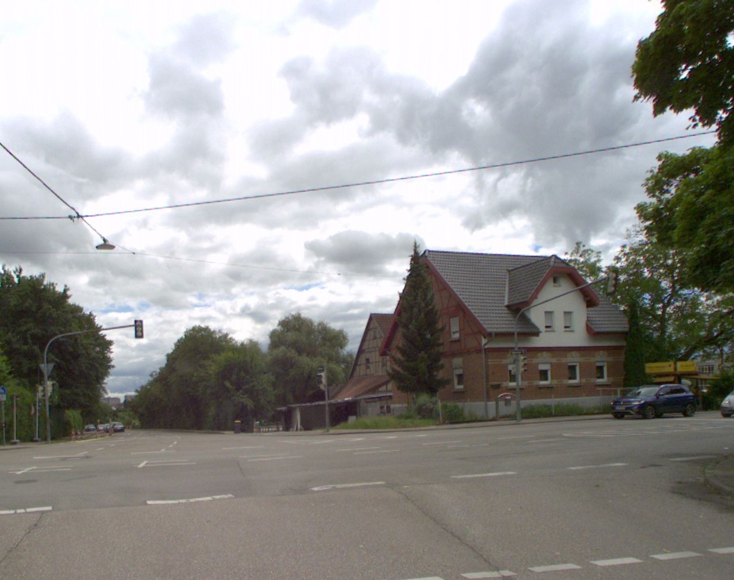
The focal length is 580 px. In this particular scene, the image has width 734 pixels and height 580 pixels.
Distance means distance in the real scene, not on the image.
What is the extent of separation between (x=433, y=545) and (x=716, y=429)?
19524mm

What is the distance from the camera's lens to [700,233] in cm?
1194

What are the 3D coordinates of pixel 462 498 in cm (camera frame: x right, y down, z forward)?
(139, 309, 887)

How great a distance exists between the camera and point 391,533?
642 cm

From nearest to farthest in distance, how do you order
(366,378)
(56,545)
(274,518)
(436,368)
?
(56,545) → (274,518) → (436,368) → (366,378)

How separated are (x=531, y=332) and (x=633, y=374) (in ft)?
24.1

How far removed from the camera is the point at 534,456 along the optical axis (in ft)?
48.6

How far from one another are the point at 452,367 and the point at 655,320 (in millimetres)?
15352

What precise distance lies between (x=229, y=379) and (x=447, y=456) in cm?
3481

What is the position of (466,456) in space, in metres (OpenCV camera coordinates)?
(2.40, 4.14, 15.02)

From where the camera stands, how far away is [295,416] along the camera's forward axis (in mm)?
48580

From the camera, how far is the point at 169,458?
1503 centimetres

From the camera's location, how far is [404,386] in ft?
113

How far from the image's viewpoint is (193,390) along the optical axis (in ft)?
218

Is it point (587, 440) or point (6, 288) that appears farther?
point (6, 288)

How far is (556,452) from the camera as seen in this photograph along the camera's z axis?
15.7 meters

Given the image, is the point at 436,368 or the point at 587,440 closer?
the point at 587,440

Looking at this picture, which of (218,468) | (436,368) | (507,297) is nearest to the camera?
(218,468)

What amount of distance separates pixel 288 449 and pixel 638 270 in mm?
32600

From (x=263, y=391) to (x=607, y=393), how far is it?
24.7 meters

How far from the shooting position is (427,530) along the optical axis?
266 inches

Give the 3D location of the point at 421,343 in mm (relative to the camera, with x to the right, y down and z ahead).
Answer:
(2817, 3110, 34819)

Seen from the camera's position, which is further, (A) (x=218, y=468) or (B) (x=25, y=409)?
(B) (x=25, y=409)
